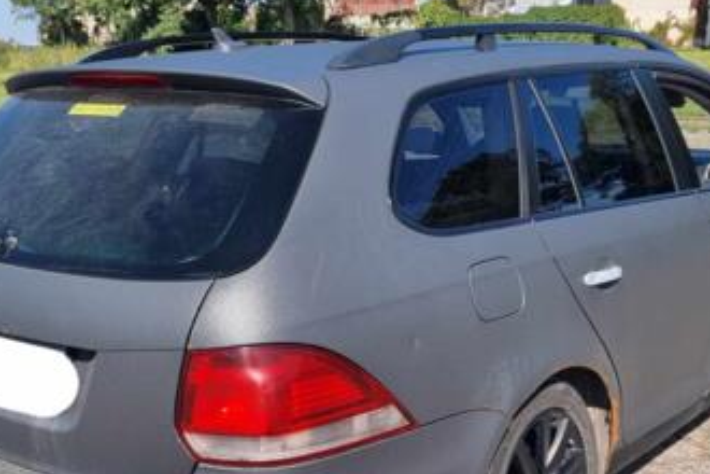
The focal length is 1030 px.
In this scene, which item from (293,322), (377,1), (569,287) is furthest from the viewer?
(377,1)

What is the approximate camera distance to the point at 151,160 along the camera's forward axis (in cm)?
251

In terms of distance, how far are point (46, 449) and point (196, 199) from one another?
27.1 inches

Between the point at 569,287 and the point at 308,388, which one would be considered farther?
the point at 569,287

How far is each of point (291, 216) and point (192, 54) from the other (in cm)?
95

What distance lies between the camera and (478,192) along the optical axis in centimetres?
281

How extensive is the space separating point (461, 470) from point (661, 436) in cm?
131

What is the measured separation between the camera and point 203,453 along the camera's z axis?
2.22 metres

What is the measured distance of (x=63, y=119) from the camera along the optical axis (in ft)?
9.36

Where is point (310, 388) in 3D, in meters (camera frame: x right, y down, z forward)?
(-0.10, 0.33, 2.23)

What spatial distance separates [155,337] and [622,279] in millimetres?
1565

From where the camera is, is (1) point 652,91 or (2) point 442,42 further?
(1) point 652,91

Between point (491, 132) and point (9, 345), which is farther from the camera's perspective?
point (491, 132)

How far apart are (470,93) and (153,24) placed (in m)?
40.3

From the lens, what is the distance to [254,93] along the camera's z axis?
256cm

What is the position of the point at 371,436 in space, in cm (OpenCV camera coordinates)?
(4, 45, 232)

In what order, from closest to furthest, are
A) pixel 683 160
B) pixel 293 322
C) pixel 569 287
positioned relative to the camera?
pixel 293 322 < pixel 569 287 < pixel 683 160

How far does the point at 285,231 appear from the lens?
2274mm

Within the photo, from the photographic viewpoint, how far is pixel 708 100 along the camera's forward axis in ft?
14.0

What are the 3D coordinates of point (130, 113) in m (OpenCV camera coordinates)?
(-0.58, -0.31, 2.70)

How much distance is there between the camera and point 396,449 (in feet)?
7.78

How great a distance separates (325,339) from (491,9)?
66964 mm

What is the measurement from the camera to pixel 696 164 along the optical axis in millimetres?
3873
